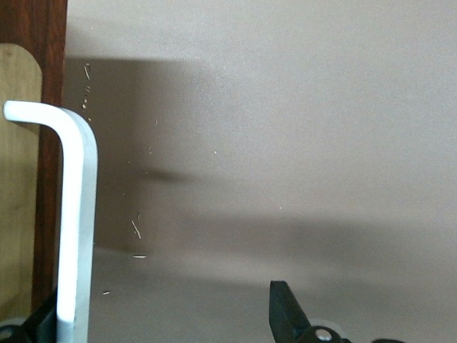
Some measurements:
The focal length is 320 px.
<question>Does the white U-shaped handle near x=76, y=135 appear on the right-hand side relative to the gripper?</question>
<answer>no</answer>
<question>vertical distance from gripper axis to the white U-shaped handle near x=76, y=135 (tool frame)? Report lengths in cm. Tell me briefly.</question>
<answer>I'd say 7.8cm up.</answer>
